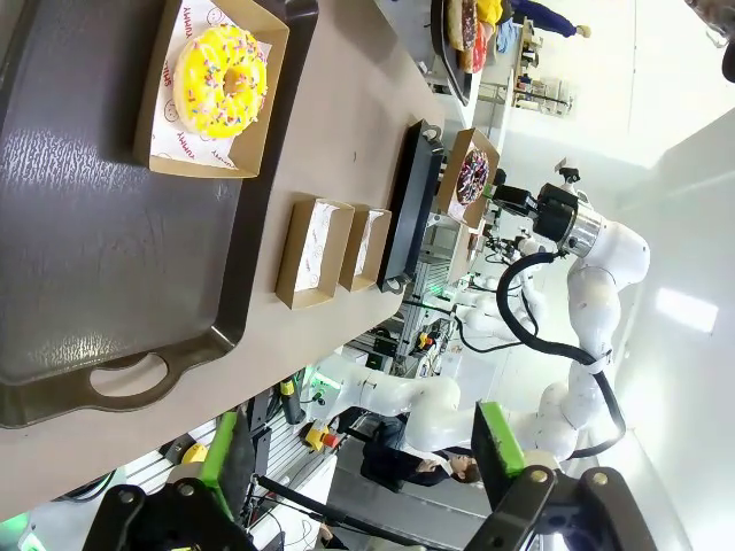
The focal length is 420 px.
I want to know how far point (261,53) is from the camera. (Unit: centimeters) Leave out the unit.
30.0
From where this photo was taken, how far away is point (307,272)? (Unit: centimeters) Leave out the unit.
59.2
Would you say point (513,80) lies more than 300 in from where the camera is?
No
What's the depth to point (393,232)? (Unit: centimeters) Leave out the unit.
87.5
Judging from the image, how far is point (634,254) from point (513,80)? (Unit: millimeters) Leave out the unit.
3902
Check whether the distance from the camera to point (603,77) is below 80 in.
No
